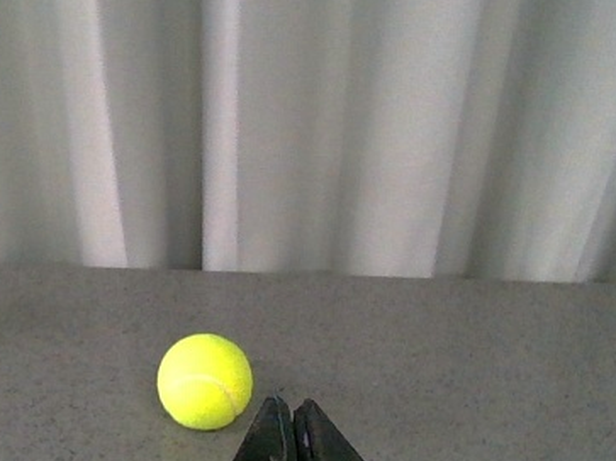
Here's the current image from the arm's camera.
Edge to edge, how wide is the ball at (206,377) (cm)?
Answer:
approximately 6.6 cm
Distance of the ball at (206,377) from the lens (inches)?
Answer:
approximately 18.3 in
